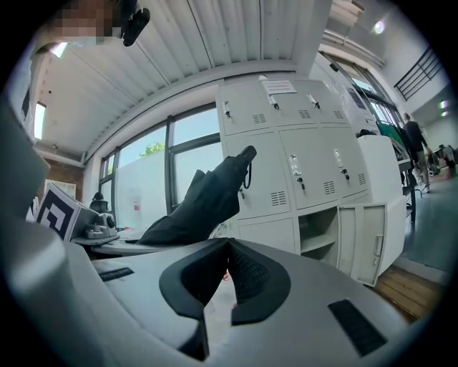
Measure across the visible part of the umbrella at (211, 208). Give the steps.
Physical span ≈ 6.7 cm
Endpoints: (188, 189), (225, 220)
Span in pixels = √((225 − 188)² + (220 − 189)²) = 48 px
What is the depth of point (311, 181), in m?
0.46
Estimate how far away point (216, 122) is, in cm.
140.3
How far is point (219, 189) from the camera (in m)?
0.14
